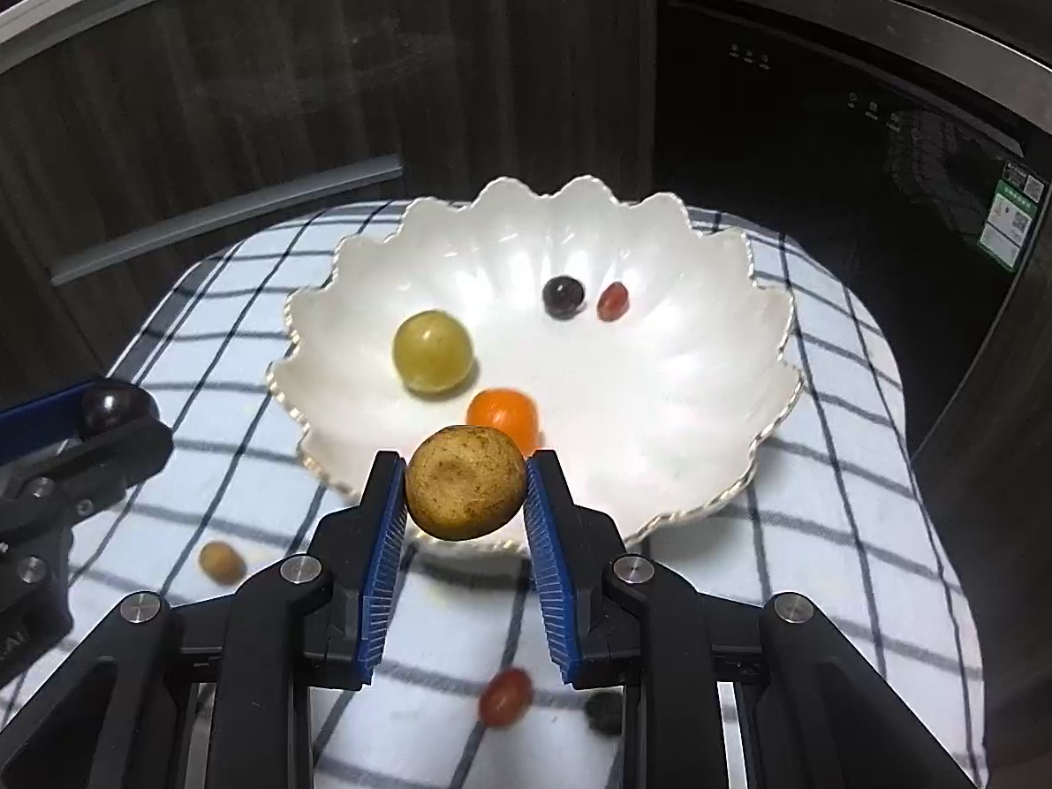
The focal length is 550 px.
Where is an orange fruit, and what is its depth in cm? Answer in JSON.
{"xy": [508, 411], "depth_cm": 26.1}
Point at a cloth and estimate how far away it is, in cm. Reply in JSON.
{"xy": [832, 522], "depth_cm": 22.2}
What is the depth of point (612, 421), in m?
0.30
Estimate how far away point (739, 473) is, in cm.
19.5
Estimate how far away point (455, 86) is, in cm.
71.7
